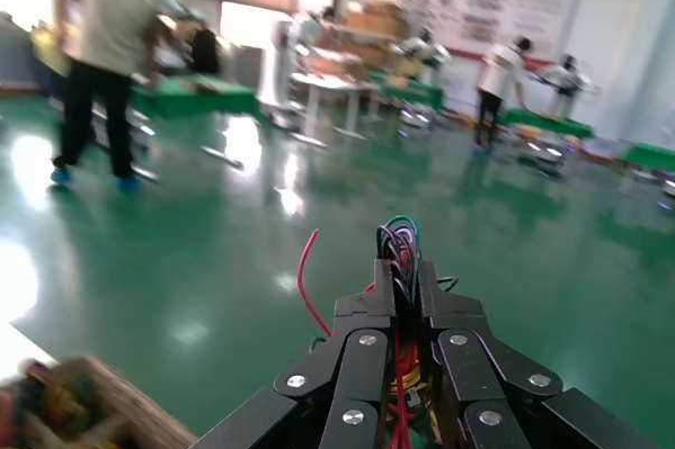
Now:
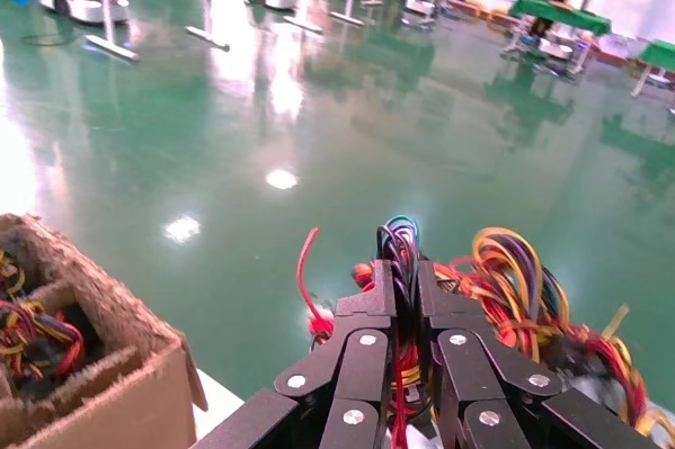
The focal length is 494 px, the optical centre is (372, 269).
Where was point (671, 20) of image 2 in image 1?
[649, 124]
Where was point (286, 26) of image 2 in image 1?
[294, 142]
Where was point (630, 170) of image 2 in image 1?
[628, 262]
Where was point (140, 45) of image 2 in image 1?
[160, 166]
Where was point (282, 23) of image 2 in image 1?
[290, 140]
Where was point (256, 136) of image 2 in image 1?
[265, 244]
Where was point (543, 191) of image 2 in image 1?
[546, 287]
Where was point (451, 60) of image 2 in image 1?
[447, 166]
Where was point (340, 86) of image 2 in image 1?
[344, 194]
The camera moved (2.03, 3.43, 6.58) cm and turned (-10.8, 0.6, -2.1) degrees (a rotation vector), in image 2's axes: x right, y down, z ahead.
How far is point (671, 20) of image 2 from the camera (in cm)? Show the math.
In image 1: (649, 124)
Lens distortion: small
Without the rotation = (649, 124) rotated by (10.8, -0.6, 2.1) degrees = (670, 28)
Disparity in y = 28 - 20 = 8 px, too small to triangulate
Depth ≈ 401.6 cm
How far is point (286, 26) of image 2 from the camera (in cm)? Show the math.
In image 1: (294, 142)
Lens distortion: small
Without the rotation = (294, 142) rotated by (10.8, -0.6, 2.1) degrees = (290, 33)
Disparity in y = 33 - 26 = 7 px, too small to triangulate
Depth ≈ 372.0 cm
